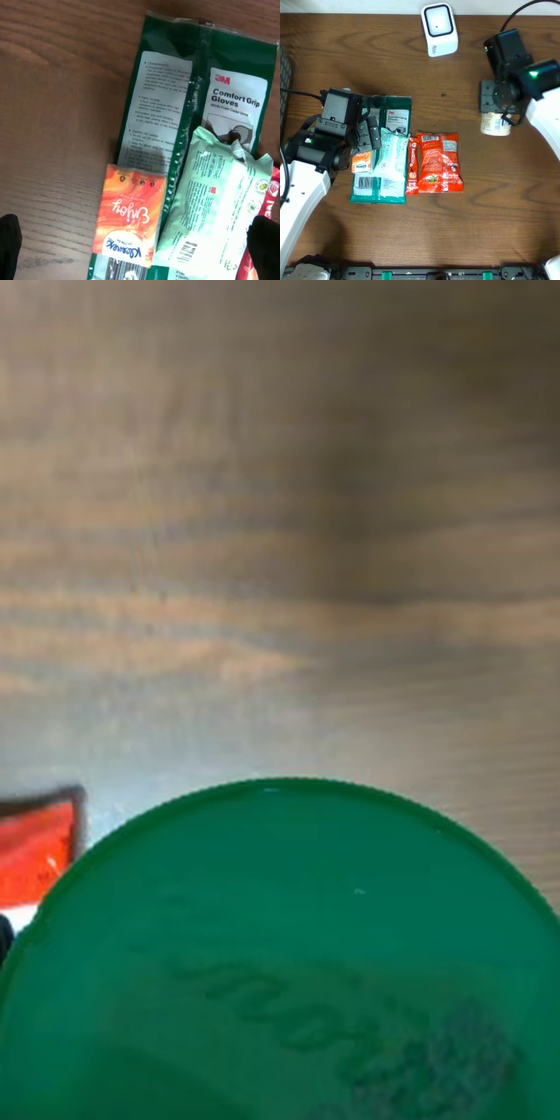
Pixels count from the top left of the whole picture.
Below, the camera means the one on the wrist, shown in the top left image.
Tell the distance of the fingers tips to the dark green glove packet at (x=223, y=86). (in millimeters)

195 millimeters

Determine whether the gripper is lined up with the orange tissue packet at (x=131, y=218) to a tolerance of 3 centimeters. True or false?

False

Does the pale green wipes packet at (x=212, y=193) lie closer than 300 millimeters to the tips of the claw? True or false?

True

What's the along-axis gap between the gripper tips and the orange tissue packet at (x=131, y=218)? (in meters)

0.083 meters

